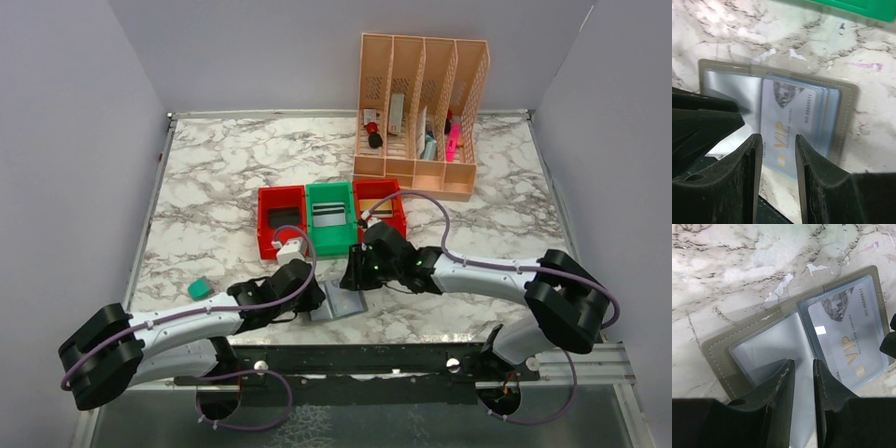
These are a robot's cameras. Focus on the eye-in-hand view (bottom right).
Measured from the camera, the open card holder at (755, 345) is six inches away.
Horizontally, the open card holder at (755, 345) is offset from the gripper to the left.
